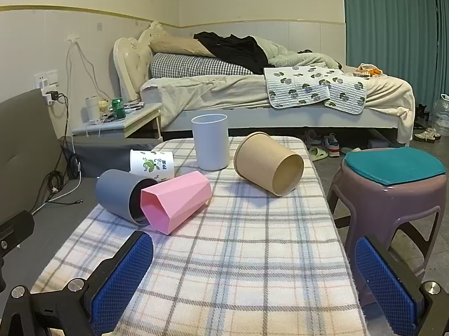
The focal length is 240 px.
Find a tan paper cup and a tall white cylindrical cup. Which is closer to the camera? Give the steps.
Tan paper cup: at (269, 163), depth ≈ 36.2 cm
Tall white cylindrical cup: at (209, 142), depth ≈ 45.2 cm
Comparison: 36.2 < 45.2
Closer: tan paper cup
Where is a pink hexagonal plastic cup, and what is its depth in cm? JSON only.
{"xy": [173, 200], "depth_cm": 29.8}
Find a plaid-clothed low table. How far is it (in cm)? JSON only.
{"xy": [239, 293], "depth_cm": 22.3}
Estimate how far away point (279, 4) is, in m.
2.512
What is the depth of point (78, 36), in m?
0.992
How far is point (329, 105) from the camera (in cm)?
148.2
